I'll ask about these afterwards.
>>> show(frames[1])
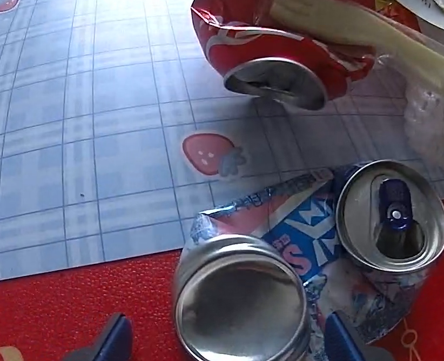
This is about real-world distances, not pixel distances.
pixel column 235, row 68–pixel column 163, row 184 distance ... 6.2 centimeters
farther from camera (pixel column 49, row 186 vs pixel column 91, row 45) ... Pixel column 91, row 45
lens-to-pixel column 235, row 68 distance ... 14.5 centimeters
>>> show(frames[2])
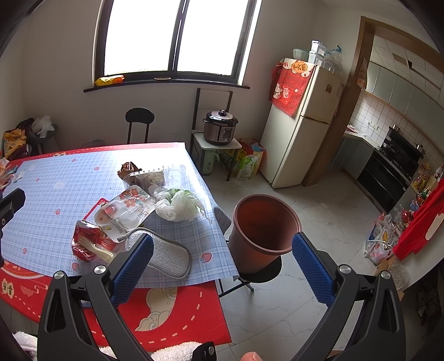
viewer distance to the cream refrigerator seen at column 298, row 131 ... 139.4 centimeters
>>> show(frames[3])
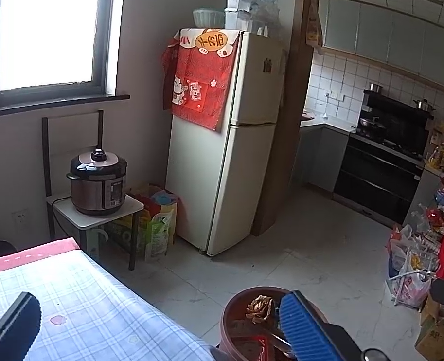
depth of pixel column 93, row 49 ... 154.9 centimeters
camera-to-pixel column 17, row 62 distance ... 118.0 centimeters
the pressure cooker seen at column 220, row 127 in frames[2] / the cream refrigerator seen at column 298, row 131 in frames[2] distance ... 71.1 centimeters
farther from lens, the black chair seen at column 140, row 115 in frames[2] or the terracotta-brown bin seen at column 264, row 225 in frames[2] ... The black chair
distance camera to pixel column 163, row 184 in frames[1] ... 15.3 centimeters
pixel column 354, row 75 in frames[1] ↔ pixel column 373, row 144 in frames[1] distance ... 5.5 centimeters
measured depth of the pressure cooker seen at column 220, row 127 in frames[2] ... 135.7 centimeters
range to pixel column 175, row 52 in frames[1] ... 19.6 centimeters
